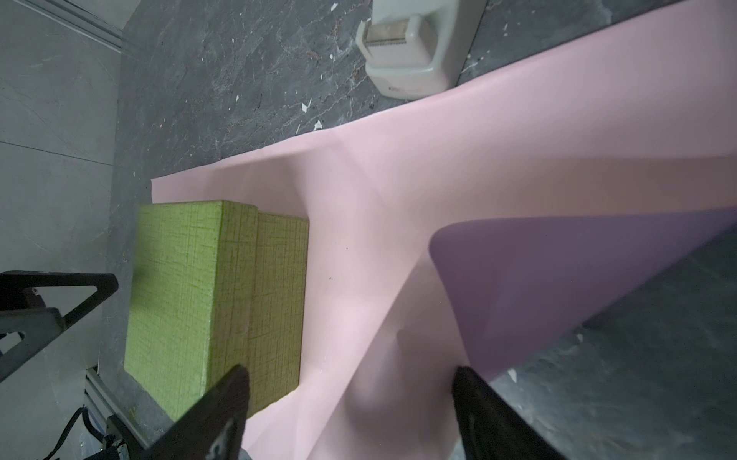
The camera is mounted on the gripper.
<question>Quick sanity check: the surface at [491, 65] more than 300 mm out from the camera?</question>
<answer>No</answer>
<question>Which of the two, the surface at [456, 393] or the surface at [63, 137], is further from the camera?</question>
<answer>The surface at [63, 137]</answer>
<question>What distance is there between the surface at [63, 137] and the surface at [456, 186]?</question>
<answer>814 mm</answer>
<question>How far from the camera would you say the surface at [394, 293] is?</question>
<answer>162 mm</answer>
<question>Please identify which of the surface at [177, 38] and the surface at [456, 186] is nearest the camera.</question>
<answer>The surface at [456, 186]</answer>
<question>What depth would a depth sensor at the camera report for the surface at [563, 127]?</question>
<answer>118 mm</answer>
